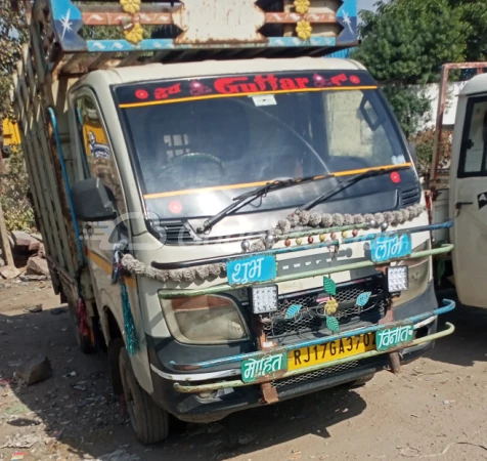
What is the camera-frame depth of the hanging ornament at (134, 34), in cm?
381.2
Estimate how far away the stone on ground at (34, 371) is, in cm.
547.3
